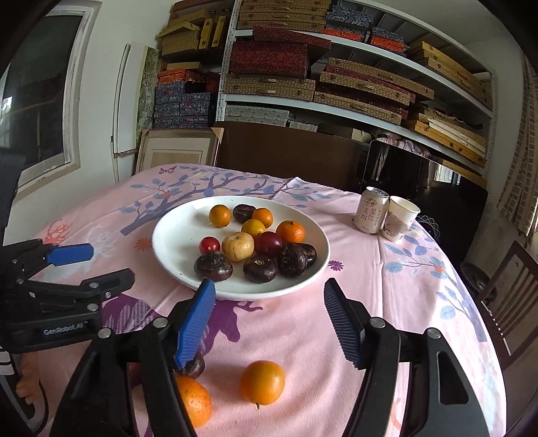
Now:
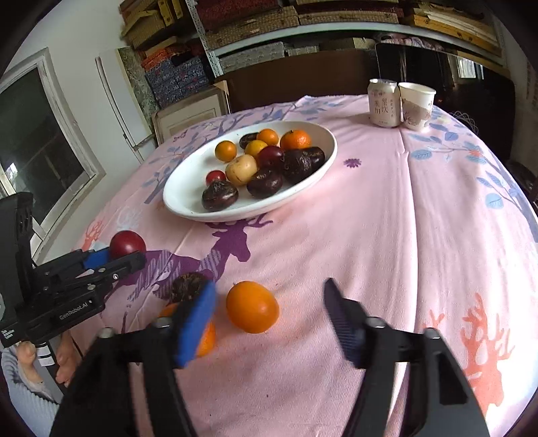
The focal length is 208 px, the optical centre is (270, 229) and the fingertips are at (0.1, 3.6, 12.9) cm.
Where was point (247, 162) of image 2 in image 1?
[247, 243]
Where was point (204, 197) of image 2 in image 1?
[200, 265]
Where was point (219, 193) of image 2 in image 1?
[217, 266]
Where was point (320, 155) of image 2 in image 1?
[314, 255]
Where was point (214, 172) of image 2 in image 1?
[209, 238]
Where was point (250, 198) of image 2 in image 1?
[242, 279]
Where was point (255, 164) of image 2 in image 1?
[253, 246]
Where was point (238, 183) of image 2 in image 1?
[233, 259]
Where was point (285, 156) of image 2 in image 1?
[287, 250]
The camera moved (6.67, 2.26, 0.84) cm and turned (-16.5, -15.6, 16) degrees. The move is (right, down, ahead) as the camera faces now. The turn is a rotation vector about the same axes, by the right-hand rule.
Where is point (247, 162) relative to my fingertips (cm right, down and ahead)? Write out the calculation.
Match in image 1: (247, 243)
Lens distortion: small
Corrected for the turn = (247, 243) rotated by (16.5, 15.6, -16) degrees = (300, 181)
Parallax in x = 300 − 247 = 53 px
Pixels from centre = 300 − 270 = 30 px
Depth = (focal length × move right − pixels from centre × move ahead) / parallax = (208 × 6.67 − 30 × 0.84) / 53 = (1387.36 − 25.2) / 53 = 1362.16 / 53 = 25.7 cm
Right of the camera ≈ -3.0 cm
Down from the camera ≈ -8.6 cm
From the fingertips = (right, down, depth) − fingertips = (-3.0, -8.6, 25.7) − (0.1, 3.6, 12.9) = (-3.1, -12.2, 12.8) cm
Between the fingers? no
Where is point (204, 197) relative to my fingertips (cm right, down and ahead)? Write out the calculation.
Match in image 1: (200, 265)
Lens distortion: small
Corrected for the turn = (200, 265) rotated by (16.5, 15.6, -16) degrees = (263, 214)
Parallax in x = 263 − 204 = 59 px
Pixels from centre = 263 − 270 = -7 px
Depth = (focal length × move right − pixels from centre × move ahead) / parallax = (208 × 6.67 − (-7) × 0.84) / 59 = (1387.36 − (-5.88)) / 59 = 1393.24 / 59 = 23.6 cm
Right of the camera ≈ -7.8 cm
Down from the camera ≈ -3.8 cm
From the fingertips = (right, down, depth) − fingertips = (-7.8, -3.8, 23.6) − (0.1, 3.6, 12.9) = (-7.9, -7.4, 10.7) cm
Between the fingers? no
